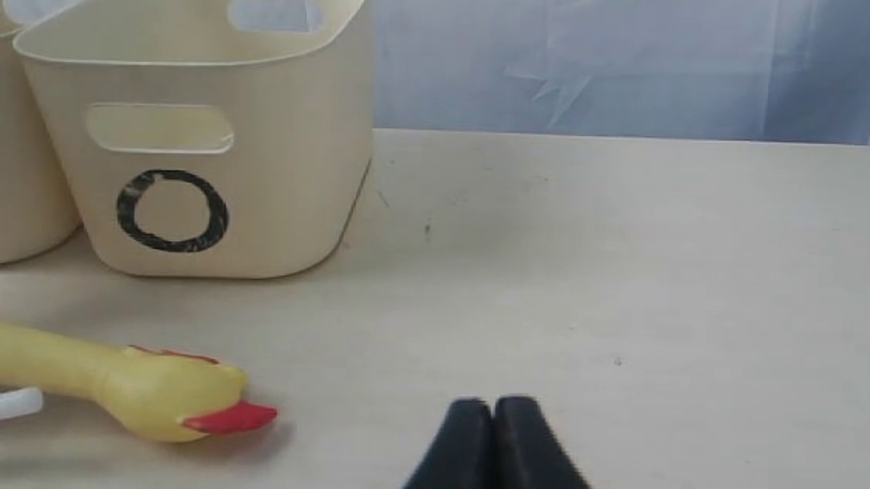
range to the chicken at (166, 396) from gripper tips (inches): 10.7
